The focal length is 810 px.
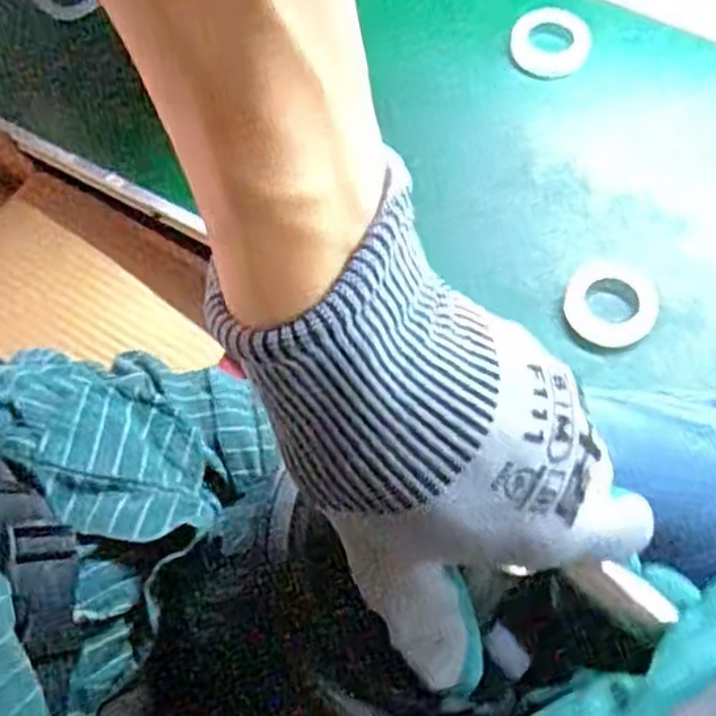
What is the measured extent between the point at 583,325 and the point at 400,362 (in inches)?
13.74

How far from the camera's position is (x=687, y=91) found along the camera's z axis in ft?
1.966

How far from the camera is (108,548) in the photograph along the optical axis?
370 millimetres

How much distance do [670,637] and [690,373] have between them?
277 millimetres

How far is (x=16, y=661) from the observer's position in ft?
0.903

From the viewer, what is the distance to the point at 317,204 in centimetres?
17.3

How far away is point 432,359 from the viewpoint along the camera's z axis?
21.1cm

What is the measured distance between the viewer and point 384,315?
0.199 m

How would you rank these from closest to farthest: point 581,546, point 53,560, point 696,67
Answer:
point 581,546 < point 53,560 < point 696,67

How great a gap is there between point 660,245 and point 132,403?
14.40 inches

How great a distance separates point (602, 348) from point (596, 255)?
70 mm

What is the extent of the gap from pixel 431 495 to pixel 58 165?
0.533 m

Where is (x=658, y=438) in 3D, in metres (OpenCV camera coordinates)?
(0.142, 0.038, 0.371)

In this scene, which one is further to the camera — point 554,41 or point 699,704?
point 554,41

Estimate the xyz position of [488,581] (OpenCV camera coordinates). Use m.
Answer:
(0.044, 0.075, 0.269)

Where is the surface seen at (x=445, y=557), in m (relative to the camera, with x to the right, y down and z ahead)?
(0.025, 0.057, 0.231)

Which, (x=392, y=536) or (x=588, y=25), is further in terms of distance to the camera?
(x=588, y=25)

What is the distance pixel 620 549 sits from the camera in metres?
0.258

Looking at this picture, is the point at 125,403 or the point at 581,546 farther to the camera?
the point at 125,403

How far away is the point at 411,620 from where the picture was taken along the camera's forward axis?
24.6cm

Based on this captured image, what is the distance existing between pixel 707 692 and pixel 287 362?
0.174 meters

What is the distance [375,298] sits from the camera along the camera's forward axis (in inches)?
7.57

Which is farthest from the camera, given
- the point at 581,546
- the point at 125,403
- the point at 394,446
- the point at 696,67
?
the point at 696,67
